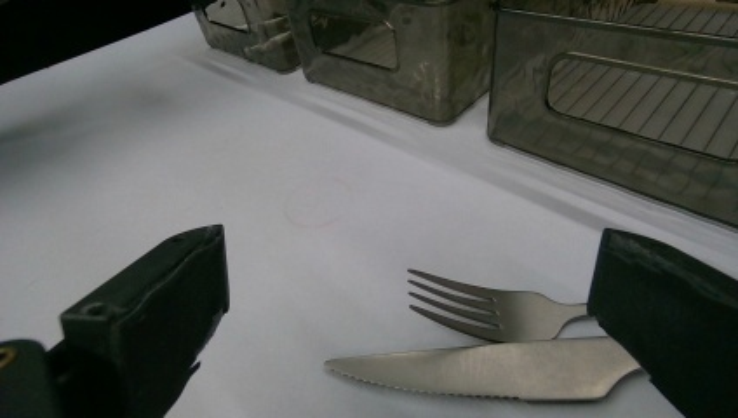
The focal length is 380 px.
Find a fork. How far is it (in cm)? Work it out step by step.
Pixel: (519, 317)
Edges: (489, 341), (498, 289)
Size in the image = sqrt((498 - 489)^2 + (341 - 289)^2) = 53 px
Actual size: about 2.2 cm
Depth = focal length * actual size / size in the image = 380 * 2.2 / 53 = 15.8 cm
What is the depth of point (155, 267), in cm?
6.5
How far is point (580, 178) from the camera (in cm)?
19.4
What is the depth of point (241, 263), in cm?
19.5
